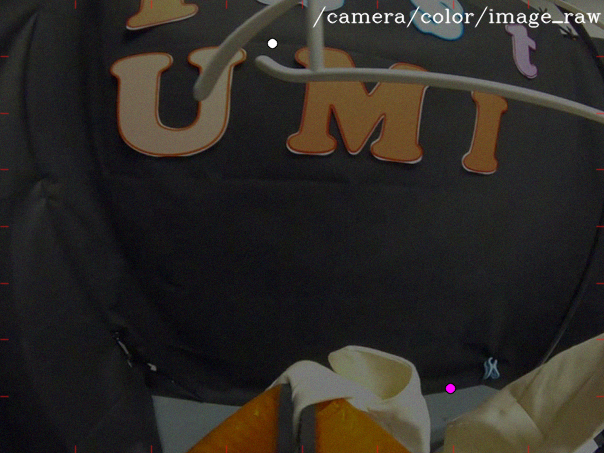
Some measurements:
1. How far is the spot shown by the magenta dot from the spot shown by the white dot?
Looks like 1.763 m.
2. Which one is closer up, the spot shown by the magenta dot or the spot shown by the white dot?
It's the spot shown by the white dot.
